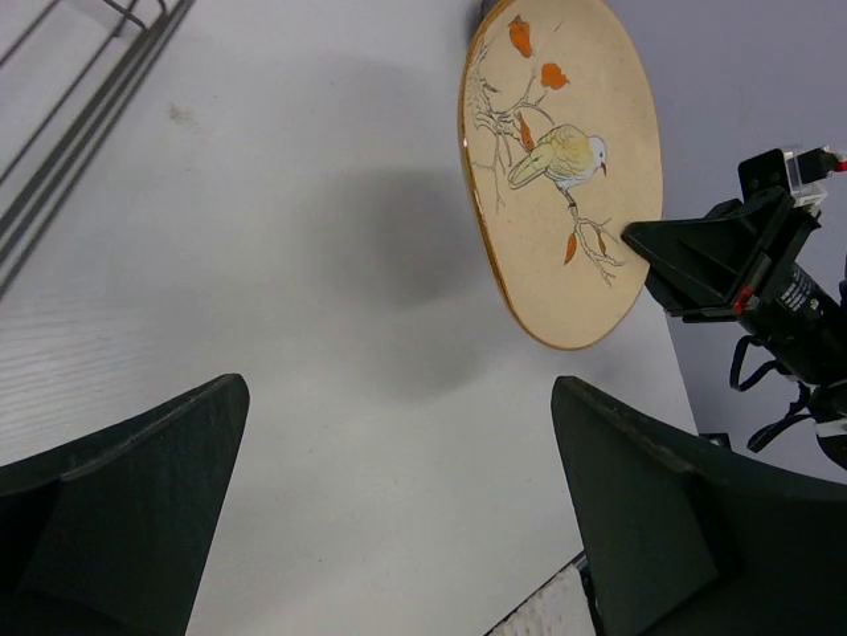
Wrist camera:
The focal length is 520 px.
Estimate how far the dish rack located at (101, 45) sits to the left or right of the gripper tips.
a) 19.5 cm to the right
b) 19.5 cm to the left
b
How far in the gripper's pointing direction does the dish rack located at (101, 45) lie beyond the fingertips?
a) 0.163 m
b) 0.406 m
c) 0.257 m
c
